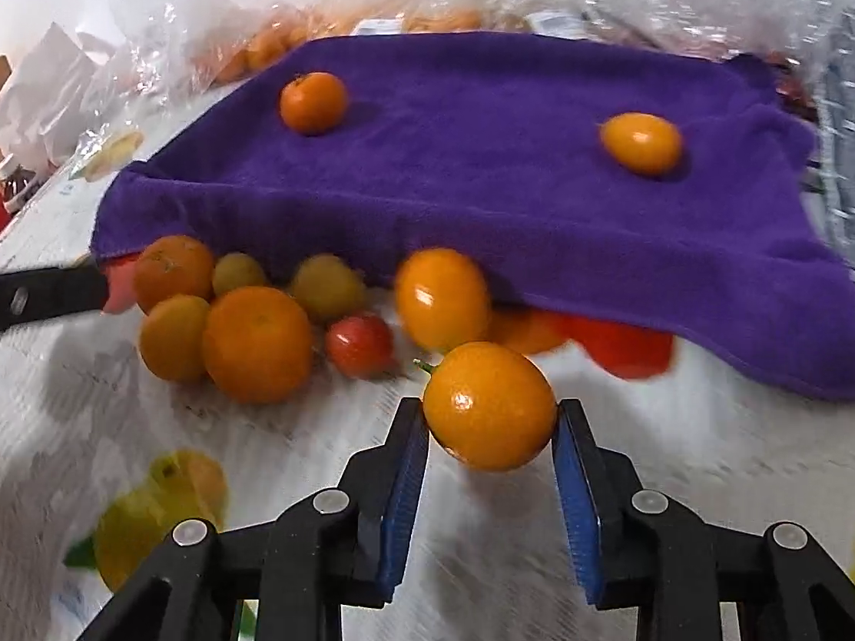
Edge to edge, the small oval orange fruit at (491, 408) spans 1.2in.
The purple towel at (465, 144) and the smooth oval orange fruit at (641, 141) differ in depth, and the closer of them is the smooth oval orange fruit.
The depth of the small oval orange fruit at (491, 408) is 4.0in.
